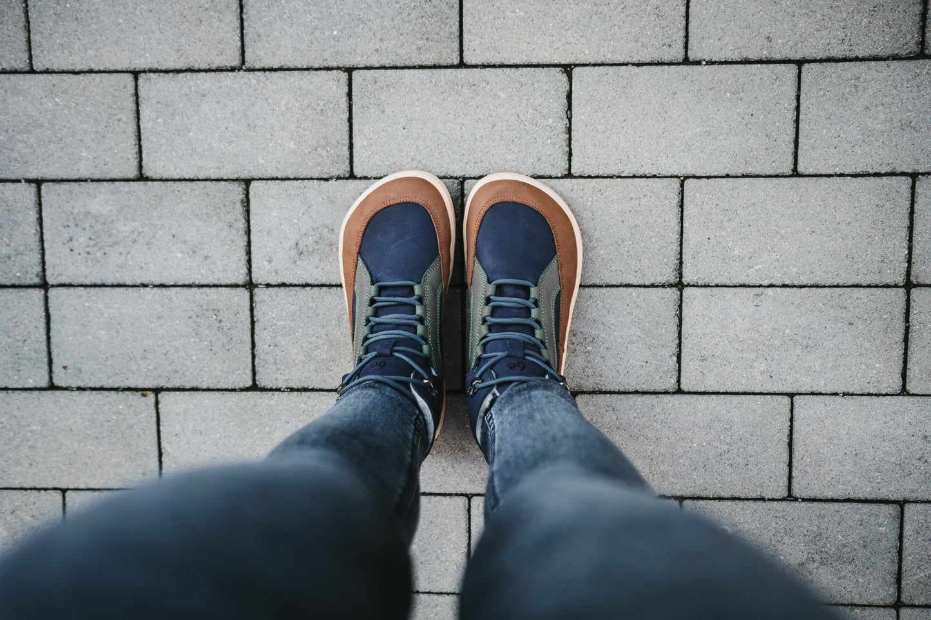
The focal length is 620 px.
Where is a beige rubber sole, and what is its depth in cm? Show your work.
Pixel: (452, 245)
Edge pixels: (397, 172), (434, 438)
Span in the image = √((434 - 397)² + (438 - 172)²) = 269 px
Physical span ≈ 24.7 cm
Distance = focal length · physical span / span in the image = 620 · 24.7 / 269 = 56.9 cm
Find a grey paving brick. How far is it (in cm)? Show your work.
Pixel: (683, 119)
Edge pixels: (573, 121), (793, 117)
Span in the image = √((793 - 573)² + (121 - 117)²) = 220 px
Physical span ≈ 19.7 cm
Distance = focal length · physical span / span in the image = 620 · 19.7 / 220 = 55.5 cm
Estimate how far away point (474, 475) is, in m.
0.59
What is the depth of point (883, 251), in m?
0.56
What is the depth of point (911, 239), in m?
0.56
